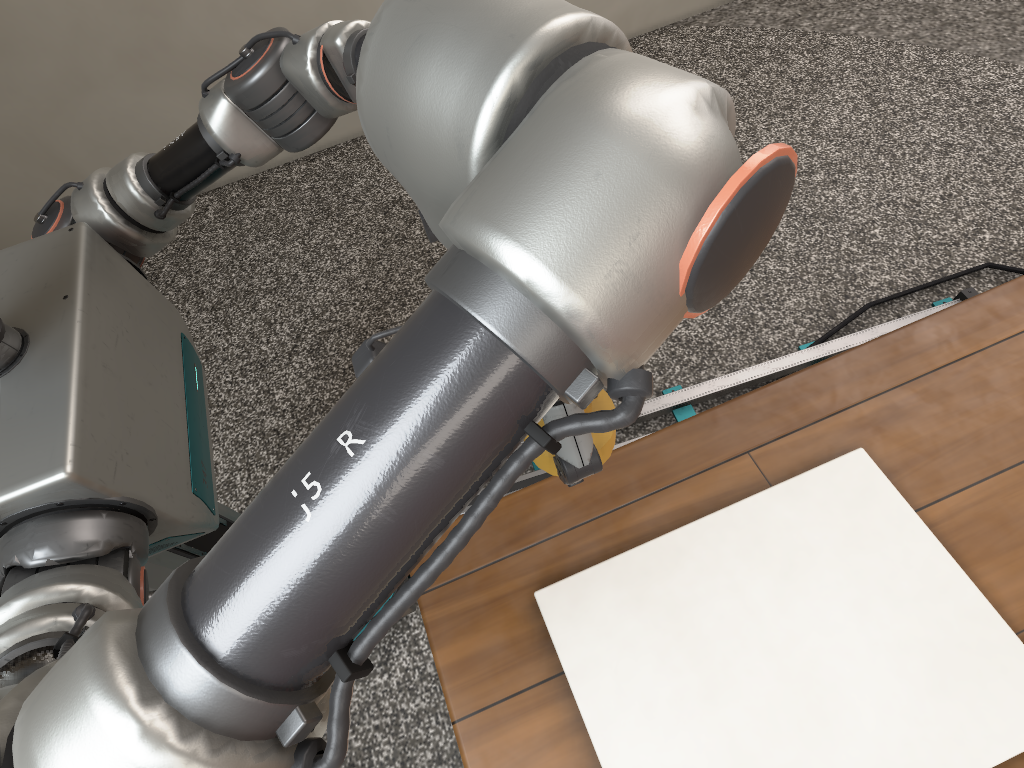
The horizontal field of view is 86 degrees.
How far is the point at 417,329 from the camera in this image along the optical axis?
0.487 feet

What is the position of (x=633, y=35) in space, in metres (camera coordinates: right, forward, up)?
(0.575, 2.587, 1.648)

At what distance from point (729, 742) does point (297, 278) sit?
2020mm

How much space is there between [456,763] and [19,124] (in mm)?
2563

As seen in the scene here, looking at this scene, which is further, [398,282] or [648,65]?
[398,282]

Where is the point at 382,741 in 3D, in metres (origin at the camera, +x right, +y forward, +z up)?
(-0.304, 1.283, -0.839)

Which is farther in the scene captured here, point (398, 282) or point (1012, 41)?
point (1012, 41)

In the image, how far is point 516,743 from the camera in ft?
1.738

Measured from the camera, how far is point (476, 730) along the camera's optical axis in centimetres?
54.0

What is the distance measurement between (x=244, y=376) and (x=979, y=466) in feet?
6.313

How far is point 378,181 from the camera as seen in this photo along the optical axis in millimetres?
2308

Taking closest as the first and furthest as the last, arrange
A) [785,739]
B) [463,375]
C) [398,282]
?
[463,375] → [785,739] → [398,282]

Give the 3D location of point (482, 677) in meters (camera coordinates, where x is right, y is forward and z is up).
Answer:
(-0.030, 0.562, -0.302)

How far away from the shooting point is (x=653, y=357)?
170.6 centimetres

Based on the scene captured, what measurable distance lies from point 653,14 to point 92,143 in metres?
2.450

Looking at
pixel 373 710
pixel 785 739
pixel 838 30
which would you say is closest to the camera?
pixel 785 739

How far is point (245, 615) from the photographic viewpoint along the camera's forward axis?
140 millimetres

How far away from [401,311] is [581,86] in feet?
6.067

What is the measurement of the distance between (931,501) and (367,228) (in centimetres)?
202.7

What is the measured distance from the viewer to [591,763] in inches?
20.24

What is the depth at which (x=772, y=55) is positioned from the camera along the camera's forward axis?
2387mm

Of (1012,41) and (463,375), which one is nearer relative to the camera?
(463,375)

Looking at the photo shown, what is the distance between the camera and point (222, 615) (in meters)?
0.141
